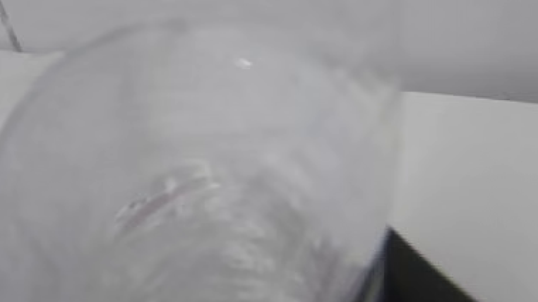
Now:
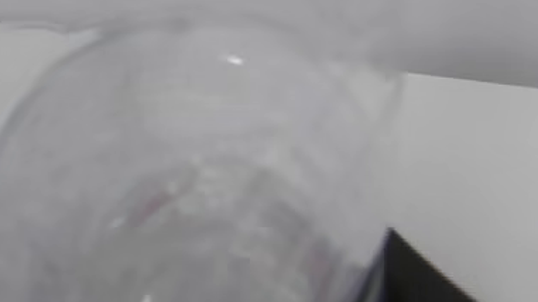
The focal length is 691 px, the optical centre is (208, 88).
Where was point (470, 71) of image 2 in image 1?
[501, 91]
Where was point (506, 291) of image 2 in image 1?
[537, 295]
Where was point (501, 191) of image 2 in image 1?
[532, 205]
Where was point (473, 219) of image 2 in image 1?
[507, 231]
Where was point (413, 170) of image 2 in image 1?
[451, 187]
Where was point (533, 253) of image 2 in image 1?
out of view
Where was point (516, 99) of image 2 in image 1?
out of view
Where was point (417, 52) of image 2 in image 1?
[451, 76]
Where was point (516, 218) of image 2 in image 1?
out of view
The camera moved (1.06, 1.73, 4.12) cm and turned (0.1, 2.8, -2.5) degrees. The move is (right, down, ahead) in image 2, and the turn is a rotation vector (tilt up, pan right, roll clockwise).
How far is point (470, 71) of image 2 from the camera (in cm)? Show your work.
In image 1: (501, 91)
Lens distortion: small
Corrected for the turn = (501, 91) rotated by (-0.1, -2.8, 2.5) degrees = (462, 104)
Parallax in y = 104 - 71 = 33 px
Pixels from centre = 104 - 88 = 16 px
Depth = (focal length × move down - pixels from centre × move ahead) / parallax = (691 × 1.73 - 16 × 4.12) / 33 = (1195.43 - 65.92) / 33 = 1129.51 / 33 = 34.2 cm
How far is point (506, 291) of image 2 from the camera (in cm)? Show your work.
In image 1: (537, 295)
Lens distortion: small
Corrected for the turn = (537, 295) rotated by (-0.1, -2.8, 2.5) degrees = (488, 305)
Parallax in x = 488 - 506 = -18 px
Pixels from centre = 488 - 208 = 280 px
Depth = (focal length × move right - pixels from centre × move ahead) / parallax = (691 × 1.06 - 280 × 4.12) / (-18) = (732.46 - 1153.6) / (-18) = -421.14 / (-18) = 23.4 cm
